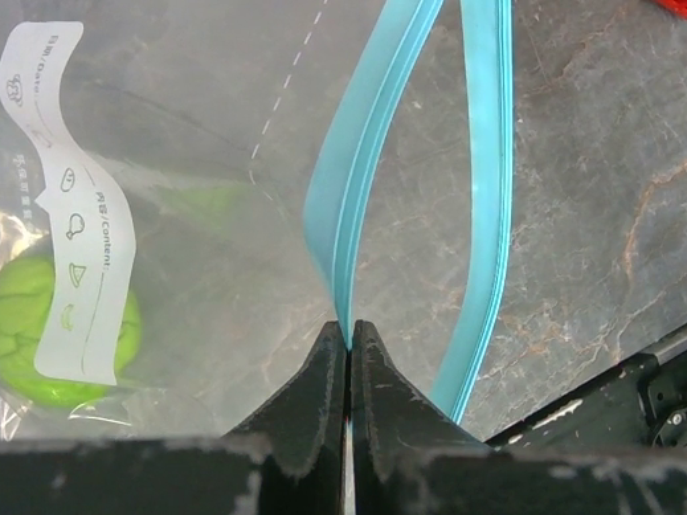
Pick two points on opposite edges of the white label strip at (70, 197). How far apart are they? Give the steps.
True size ≈ 18.8 cm
Endpoints: (48, 23), (95, 384)
Size in the image = √((95 − 48)² + (384 − 23)²) = 364 px
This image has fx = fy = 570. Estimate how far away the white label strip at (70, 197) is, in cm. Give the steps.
Distance = focal length × true size ÷ size in the image = 570 × 18.8 ÷ 364 = 29.4 cm
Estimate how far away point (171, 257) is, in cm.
31.3
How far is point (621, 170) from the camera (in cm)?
42.8
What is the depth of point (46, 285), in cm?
28.6
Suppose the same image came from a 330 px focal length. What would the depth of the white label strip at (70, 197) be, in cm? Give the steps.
Distance = focal length × true size ÷ size in the image = 330 × 18.8 ÷ 364 = 17.0 cm
